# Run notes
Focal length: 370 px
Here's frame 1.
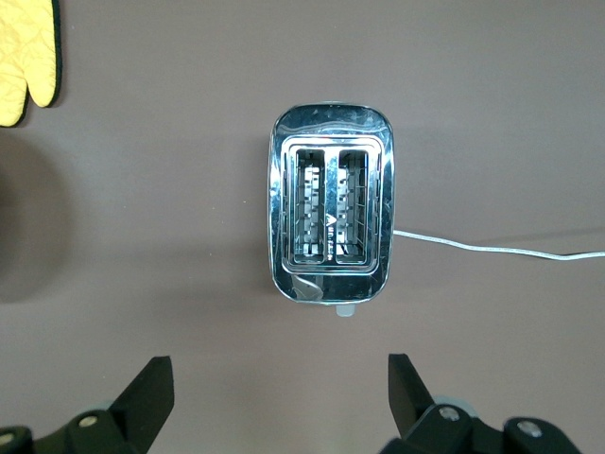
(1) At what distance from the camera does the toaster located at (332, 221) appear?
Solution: about 445 mm
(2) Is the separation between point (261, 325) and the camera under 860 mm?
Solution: yes
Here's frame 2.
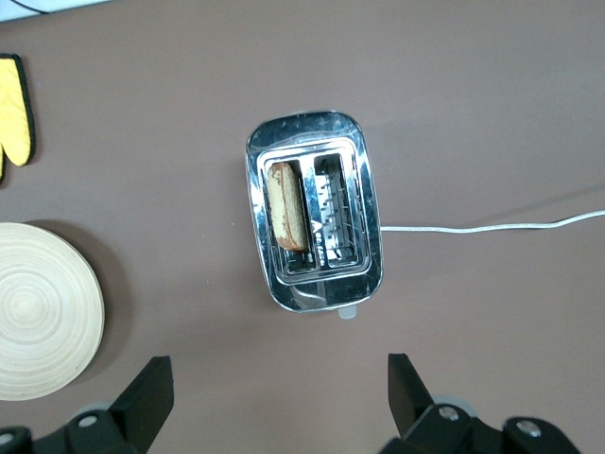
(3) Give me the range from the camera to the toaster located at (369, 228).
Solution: about 453 mm
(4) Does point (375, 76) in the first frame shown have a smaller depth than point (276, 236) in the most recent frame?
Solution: no
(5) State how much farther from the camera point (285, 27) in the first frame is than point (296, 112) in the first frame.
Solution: about 157 mm
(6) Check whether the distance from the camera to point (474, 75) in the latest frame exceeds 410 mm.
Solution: yes
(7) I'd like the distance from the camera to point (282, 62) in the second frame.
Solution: about 608 mm
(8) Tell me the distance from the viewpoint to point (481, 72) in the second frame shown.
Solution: about 609 mm
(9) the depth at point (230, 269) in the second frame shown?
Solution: about 636 mm
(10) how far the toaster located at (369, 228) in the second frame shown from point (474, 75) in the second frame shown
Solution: about 364 mm
